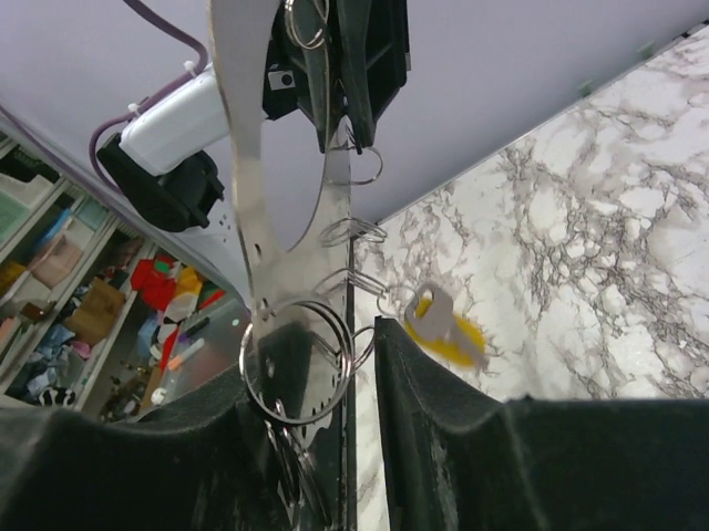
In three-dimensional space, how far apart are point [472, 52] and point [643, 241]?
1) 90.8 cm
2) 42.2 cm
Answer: 2
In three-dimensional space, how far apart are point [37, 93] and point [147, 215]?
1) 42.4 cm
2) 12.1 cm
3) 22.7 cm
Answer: 1
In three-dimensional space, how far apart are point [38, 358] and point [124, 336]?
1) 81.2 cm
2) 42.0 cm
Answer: 2
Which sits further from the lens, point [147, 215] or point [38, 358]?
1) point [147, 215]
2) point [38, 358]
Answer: 2
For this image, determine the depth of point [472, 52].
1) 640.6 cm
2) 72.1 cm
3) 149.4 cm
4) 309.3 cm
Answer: 2
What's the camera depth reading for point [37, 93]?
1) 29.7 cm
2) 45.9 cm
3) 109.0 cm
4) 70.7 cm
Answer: 4
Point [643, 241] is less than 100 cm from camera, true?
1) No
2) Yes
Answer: 2
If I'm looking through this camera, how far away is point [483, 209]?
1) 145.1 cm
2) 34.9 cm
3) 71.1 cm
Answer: 3
